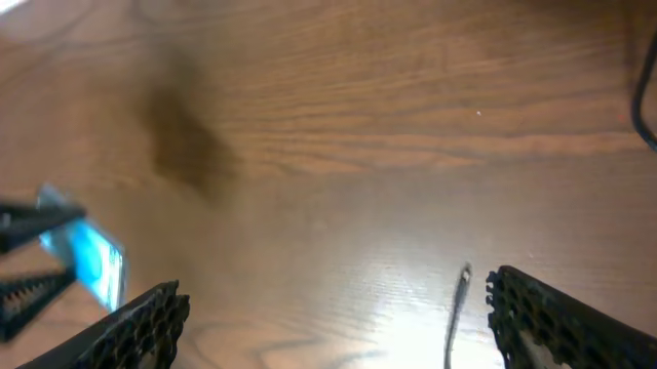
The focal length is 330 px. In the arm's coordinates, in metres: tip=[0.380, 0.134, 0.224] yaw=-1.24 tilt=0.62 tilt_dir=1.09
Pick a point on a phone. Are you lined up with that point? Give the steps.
Phone: at (78, 244)
Spot straight below the gripper: (438, 223)
Error right in the image: about -0.306 m
Error up in the image: about -0.025 m
Image right, in the arm's axes = (cos(yaw), sin(yaw)) = (cos(-1.24), sin(-1.24)) = (0.325, -0.946)
Image up, in the arm's axes = (-sin(yaw), cos(yaw)) = (0.946, 0.325)
Move = error right * image right + error up * image up = -0.306 * (0.325, -0.946) + (-0.025) * (0.946, 0.325) = (-0.123, 0.281) m
Target = tip + move = (0.380, 0.134) + (-0.123, 0.281) = (0.257, 0.415) m
Distance to move = sqrt((-0.123)^2 + 0.281^2) = 0.307 m
Lined up (within 0.02 m)? 0.307 >= 0.02, so no
